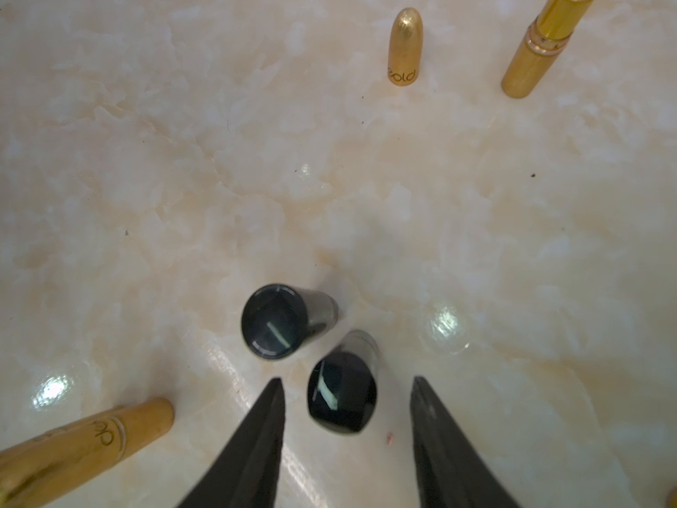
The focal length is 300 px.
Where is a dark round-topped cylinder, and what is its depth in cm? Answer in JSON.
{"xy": [289, 314], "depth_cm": 8.4}
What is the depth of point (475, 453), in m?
0.068
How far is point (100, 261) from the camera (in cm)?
18.1
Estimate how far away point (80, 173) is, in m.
0.197
